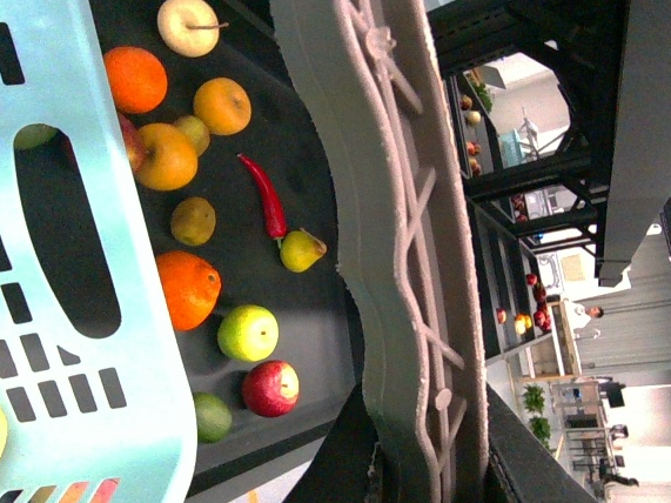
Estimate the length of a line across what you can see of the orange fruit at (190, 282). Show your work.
Real size ≈ 8.5 cm
Edges: (183, 252), (201, 322)
Size in pixels = √((201 − 183)² + (322 − 252)²) = 72 px
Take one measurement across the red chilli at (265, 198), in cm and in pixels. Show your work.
Real size ≈ 13.4 cm
Edges: (251, 160), (281, 237)
Size in pixels = √((281 − 251)² + (237 − 160)²) = 83 px
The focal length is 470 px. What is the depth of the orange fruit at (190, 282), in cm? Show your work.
Distance = focal length × real size / size in pixels = 470 × 8.5 / 72 = 55.5 cm
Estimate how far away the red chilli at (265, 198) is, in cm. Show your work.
Distance = focal length × real size / size in pixels = 470 × 13.4 / 83 = 75.9 cm
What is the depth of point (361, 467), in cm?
6.5
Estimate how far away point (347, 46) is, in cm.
6.0
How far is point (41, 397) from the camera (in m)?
0.243
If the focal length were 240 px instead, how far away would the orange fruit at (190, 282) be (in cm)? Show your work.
Distance = focal length × real size / size in pixels = 240 × 8.5 / 72 = 28.3 cm
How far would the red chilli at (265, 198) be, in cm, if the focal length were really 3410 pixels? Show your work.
Distance = focal length × real size / size in pixels = 3410 × 13.4 / 83 = 550.5 cm
